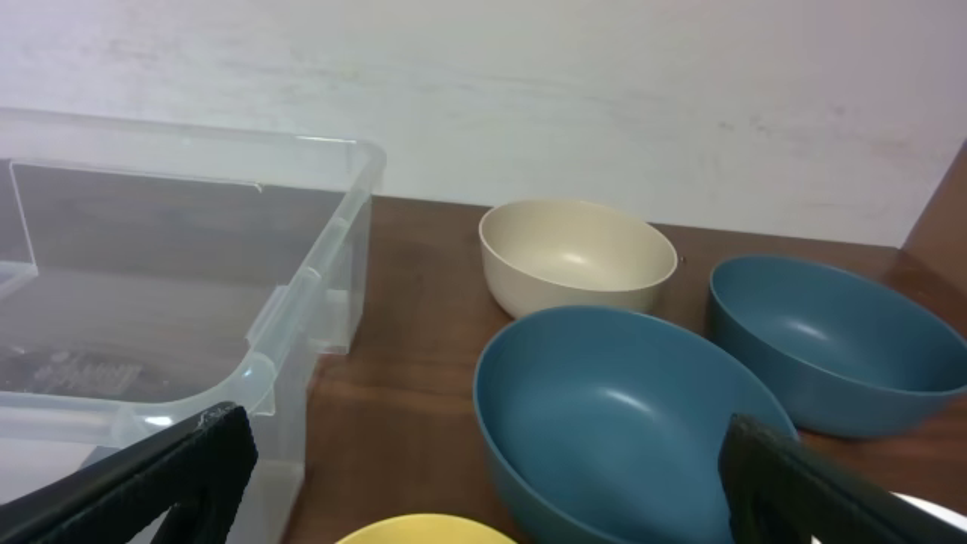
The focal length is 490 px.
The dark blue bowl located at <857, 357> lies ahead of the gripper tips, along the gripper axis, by 26.2 cm.
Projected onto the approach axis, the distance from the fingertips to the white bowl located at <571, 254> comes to 38.0 cm.
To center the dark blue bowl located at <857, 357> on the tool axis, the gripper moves 30.7 cm right and 15.8 cm down.
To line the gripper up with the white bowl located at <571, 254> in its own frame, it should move 9.0 cm right and 11.8 cm down.
